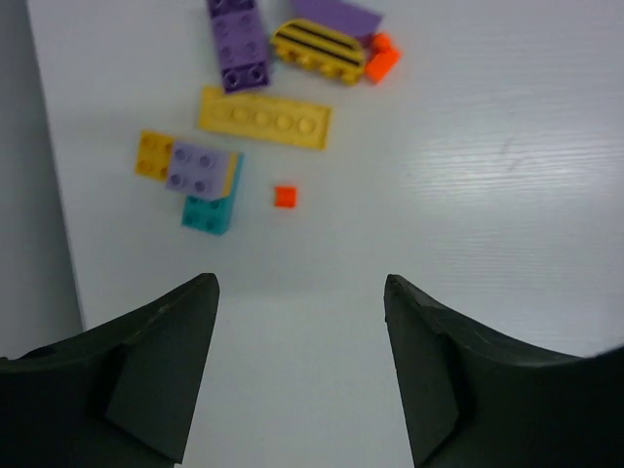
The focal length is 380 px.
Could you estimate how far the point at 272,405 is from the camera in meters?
0.334

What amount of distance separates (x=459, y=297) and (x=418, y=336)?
21.9 centimetres

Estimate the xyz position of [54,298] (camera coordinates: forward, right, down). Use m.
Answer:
(0.373, -0.258, 0.059)

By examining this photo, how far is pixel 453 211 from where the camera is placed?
0.289 metres

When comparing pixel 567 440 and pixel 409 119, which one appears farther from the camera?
pixel 409 119

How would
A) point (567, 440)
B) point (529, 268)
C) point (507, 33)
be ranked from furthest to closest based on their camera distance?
point (529, 268)
point (507, 33)
point (567, 440)

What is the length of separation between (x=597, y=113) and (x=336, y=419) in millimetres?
314

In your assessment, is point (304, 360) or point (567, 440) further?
point (304, 360)

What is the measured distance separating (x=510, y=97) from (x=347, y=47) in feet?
0.405

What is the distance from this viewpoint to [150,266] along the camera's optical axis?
1.037 feet

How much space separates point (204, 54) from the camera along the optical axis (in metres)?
0.280

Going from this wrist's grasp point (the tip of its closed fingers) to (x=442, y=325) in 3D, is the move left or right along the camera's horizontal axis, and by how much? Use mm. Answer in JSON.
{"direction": "right", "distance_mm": 37}

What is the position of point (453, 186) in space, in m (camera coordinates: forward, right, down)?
(0.285, 0.105, -0.039)

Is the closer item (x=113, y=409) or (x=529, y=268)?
(x=113, y=409)

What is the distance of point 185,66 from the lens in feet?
0.927

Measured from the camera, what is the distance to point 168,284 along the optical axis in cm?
31.8

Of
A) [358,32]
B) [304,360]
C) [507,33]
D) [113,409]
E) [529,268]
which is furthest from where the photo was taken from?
[304,360]

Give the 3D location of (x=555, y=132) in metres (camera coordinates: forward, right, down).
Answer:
(0.272, 0.174, -0.077)

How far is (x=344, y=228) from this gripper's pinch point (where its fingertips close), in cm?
15.3

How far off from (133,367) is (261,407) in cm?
28.1

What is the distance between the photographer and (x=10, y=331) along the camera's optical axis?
334 millimetres

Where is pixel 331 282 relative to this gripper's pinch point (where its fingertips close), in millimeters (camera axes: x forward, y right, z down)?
(158, 20, 18)

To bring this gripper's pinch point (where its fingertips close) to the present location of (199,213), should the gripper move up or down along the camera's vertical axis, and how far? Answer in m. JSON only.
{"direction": "up", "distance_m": 0.036}

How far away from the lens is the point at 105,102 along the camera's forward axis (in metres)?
0.292

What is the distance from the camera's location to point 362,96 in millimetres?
278

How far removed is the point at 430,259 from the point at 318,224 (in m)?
0.092

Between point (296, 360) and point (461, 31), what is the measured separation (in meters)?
0.281
